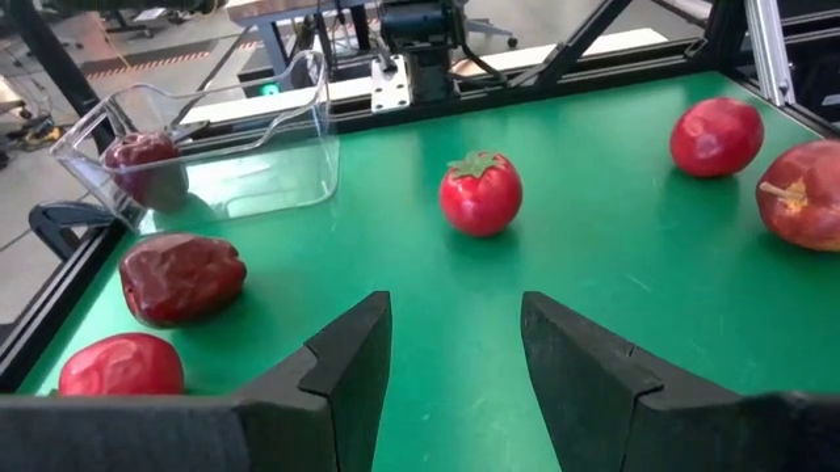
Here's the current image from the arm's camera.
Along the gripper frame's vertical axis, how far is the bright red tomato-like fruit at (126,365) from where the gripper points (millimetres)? 100mm down
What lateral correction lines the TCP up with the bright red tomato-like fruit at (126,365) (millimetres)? 187mm left
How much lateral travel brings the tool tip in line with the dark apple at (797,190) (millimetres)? 239mm right
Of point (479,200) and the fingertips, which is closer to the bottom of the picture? the fingertips
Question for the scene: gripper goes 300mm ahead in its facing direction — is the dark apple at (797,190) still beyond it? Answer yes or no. no
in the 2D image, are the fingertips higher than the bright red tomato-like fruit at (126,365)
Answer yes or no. yes
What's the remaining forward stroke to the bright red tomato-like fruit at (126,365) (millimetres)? 112mm
